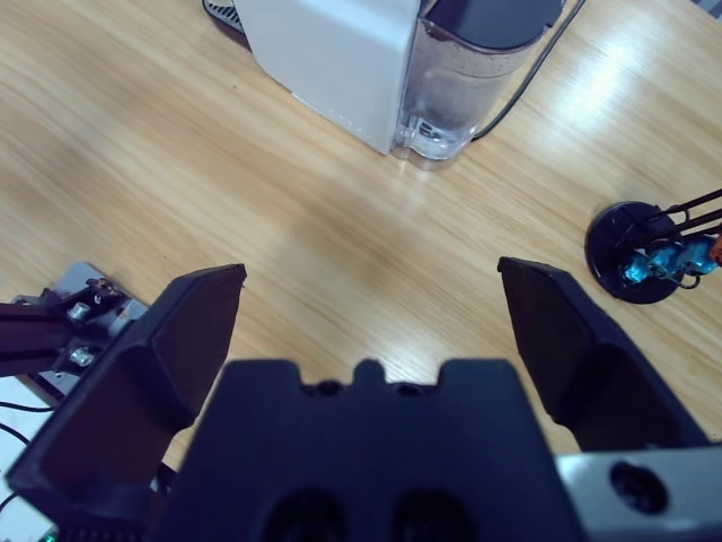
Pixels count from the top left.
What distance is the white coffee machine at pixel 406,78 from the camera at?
The depth of the white coffee machine at pixel 406,78 is 0.253 m.
